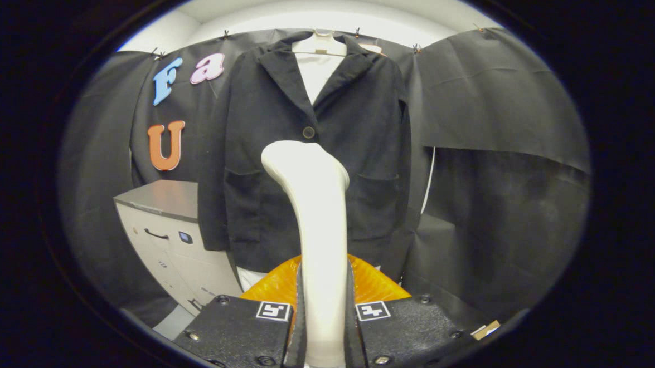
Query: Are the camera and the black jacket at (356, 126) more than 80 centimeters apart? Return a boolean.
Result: False
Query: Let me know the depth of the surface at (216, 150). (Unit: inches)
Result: About 11.4 inches.
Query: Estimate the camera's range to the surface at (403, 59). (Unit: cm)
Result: About 71.3 centimeters.
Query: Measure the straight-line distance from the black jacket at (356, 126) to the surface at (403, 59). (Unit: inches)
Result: About 35.6 inches.
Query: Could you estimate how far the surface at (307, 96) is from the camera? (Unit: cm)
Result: About 29.2 centimeters.
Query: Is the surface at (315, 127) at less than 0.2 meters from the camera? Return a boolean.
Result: False
